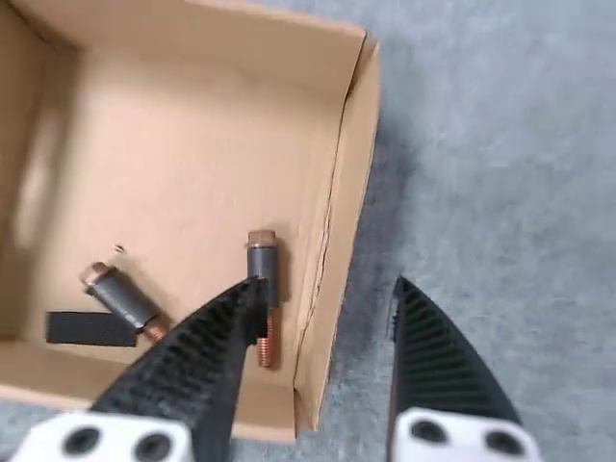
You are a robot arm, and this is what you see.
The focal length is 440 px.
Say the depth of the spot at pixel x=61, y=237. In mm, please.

254

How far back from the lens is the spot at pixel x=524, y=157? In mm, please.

253

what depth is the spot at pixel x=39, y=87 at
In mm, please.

258

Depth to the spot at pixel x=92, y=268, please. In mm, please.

239

